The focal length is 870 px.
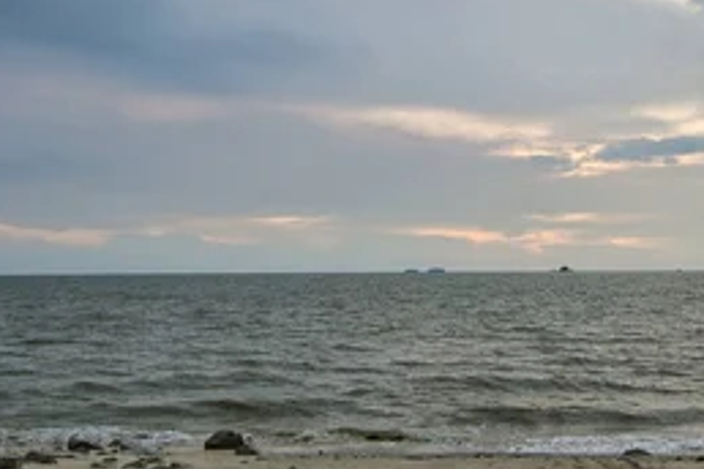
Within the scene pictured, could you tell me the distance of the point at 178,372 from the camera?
3127 cm

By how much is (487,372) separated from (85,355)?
1657 centimetres

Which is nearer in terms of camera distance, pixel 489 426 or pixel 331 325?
pixel 489 426

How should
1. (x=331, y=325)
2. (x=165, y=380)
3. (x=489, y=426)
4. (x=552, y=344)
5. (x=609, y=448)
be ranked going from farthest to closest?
(x=331, y=325) → (x=552, y=344) → (x=165, y=380) → (x=489, y=426) → (x=609, y=448)

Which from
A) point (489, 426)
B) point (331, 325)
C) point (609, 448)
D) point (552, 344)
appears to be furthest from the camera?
point (331, 325)

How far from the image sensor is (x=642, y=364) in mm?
31626

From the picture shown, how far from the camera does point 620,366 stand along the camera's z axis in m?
30.8

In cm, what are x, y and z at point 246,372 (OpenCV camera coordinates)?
(-345, 480, 3083)

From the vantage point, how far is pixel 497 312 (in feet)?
227

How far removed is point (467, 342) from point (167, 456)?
86.4 feet

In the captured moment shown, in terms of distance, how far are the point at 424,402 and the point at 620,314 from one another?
44511 millimetres

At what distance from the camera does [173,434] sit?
20353 millimetres

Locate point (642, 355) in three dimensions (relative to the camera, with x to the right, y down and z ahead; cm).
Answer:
(1205, 510, 3449)

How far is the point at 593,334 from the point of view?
46.1m

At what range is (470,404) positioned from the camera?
23.7 metres

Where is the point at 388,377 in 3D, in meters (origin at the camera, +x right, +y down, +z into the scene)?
(1.29, 4.86, 29.25)

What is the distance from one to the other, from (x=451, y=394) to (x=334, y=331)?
24336 mm

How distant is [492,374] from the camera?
94.6 ft

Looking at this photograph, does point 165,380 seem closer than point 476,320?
Yes

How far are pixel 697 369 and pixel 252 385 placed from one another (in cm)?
1574

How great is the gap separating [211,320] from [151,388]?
106ft

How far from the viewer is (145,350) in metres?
39.0

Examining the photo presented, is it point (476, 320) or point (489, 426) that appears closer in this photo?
point (489, 426)
